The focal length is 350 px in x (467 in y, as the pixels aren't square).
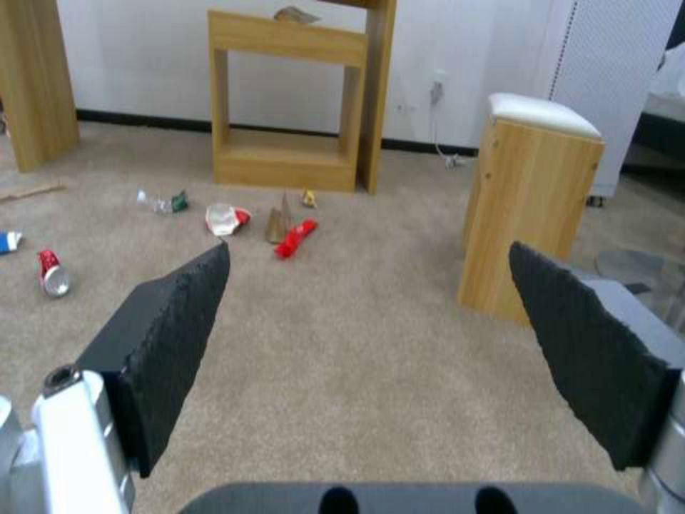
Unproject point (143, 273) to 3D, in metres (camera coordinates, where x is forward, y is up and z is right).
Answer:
(0.894, -0.036, -0.523)

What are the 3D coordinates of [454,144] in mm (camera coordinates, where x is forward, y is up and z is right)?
(2145, 517, 693)

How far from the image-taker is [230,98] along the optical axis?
1.857m

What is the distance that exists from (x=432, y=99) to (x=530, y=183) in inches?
53.04

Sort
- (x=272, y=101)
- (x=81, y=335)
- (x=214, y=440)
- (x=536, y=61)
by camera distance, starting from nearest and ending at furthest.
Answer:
(x=214, y=440)
(x=81, y=335)
(x=536, y=61)
(x=272, y=101)

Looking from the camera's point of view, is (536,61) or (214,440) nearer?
(214,440)

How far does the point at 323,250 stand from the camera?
42.64 inches

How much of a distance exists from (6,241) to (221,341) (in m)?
0.641

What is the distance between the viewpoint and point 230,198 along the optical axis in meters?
1.287

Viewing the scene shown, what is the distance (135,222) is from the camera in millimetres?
1072

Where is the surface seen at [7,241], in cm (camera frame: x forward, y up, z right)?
(88.0, 2.4, -86.8)

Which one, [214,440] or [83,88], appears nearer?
[214,440]

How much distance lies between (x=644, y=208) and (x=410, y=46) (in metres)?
1.434

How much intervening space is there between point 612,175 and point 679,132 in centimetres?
91.0

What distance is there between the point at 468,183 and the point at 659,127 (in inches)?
57.08

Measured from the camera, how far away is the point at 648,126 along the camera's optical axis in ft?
7.193

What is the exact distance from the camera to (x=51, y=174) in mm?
1257

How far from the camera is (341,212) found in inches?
51.49

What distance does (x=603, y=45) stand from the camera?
145.4 centimetres

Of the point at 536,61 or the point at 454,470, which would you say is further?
the point at 536,61

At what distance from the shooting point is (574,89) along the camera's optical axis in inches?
59.35

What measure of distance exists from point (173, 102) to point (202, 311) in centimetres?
203.5

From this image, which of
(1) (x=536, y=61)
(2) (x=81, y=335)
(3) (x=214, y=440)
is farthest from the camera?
(1) (x=536, y=61)
